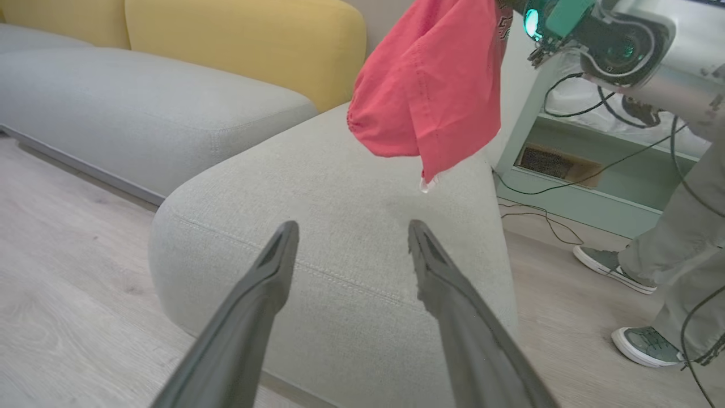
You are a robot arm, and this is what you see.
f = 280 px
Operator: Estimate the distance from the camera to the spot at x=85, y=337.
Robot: about 519 mm
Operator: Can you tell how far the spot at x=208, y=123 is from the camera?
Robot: about 674 mm
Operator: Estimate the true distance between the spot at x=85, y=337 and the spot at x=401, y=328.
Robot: about 638 mm
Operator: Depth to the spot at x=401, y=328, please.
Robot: about 323 mm
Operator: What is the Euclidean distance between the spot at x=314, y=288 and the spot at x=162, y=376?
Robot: about 408 mm
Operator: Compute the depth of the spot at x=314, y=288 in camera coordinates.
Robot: about 338 mm
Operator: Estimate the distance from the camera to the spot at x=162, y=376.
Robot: about 491 mm
